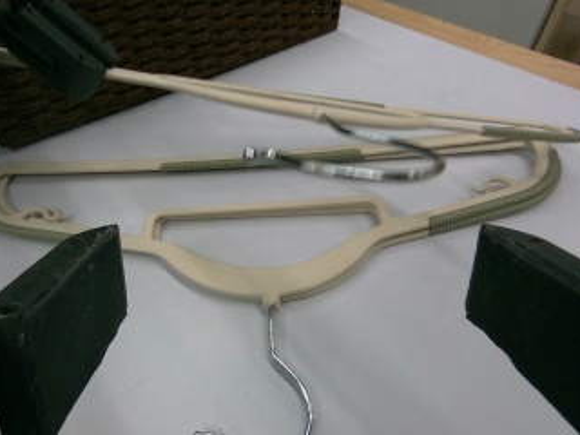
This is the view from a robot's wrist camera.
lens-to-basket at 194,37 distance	0.348 meters
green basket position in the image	not in this picture
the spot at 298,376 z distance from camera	0.190 meters
